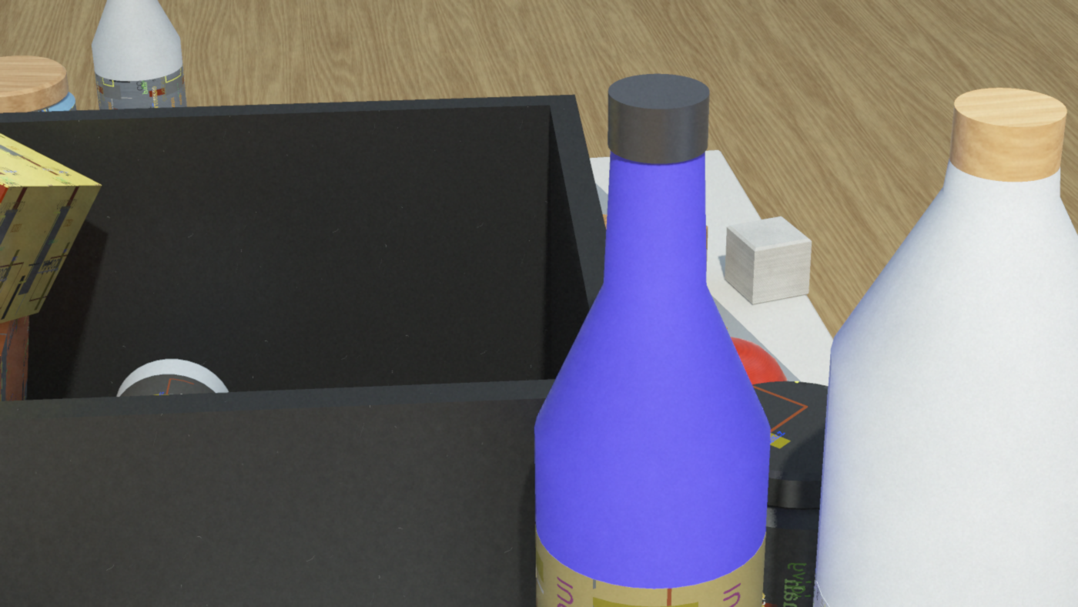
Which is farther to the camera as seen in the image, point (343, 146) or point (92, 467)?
point (343, 146)

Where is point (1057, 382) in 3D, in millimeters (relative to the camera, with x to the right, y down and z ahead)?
(141, 21, 516)

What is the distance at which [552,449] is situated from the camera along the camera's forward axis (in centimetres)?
59.5

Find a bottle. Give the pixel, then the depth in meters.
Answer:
(653, 394), 0.576 meters

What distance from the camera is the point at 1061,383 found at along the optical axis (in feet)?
1.692

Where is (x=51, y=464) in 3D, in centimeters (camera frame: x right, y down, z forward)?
(-16.9, 5.6, 66.0)

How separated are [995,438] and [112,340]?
0.560 metres

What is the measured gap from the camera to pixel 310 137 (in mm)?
917

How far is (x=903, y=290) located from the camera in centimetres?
53.1

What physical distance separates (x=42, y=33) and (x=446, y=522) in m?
3.414

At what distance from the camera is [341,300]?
95.7cm

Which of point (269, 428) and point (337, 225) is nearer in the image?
point (269, 428)

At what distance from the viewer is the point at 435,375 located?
98.0cm

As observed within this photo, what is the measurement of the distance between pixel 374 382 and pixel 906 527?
1.581 feet

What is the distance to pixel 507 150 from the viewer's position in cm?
92.7

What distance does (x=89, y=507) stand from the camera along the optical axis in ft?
2.193

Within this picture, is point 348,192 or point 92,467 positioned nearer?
point 92,467

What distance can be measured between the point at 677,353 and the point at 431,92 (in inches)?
118.86
